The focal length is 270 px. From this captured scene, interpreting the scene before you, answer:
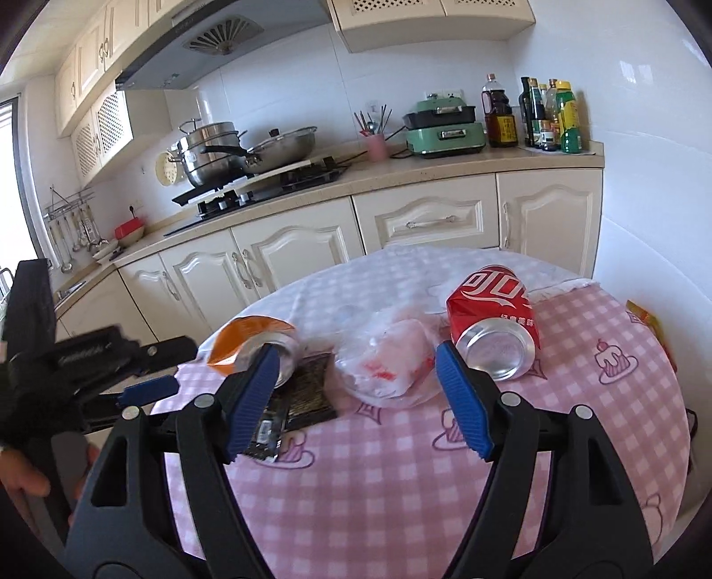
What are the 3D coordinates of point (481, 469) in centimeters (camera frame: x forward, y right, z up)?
(13.7, 8.4, -13.1)

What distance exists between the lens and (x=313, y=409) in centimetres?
21.4

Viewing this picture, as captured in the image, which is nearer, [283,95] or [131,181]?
[283,95]

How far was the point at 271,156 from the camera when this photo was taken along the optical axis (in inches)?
33.56

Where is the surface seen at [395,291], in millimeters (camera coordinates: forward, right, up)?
(353, 50, -20)

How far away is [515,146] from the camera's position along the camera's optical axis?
32.09 inches

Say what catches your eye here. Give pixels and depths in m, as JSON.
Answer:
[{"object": "pink checked tablecloth", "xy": [415, 490], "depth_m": 0.138}]

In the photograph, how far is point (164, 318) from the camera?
1.091 meters

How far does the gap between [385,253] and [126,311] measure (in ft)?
4.418

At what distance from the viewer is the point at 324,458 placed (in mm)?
175

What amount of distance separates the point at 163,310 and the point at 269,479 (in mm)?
1240

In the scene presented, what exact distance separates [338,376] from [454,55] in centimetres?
135.6

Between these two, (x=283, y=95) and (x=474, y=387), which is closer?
(x=474, y=387)

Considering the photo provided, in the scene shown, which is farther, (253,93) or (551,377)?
(253,93)

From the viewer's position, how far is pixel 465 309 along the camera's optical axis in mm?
228

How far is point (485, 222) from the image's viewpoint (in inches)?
28.23

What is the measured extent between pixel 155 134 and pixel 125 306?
93.7cm

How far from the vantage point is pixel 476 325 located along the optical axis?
0.187 meters
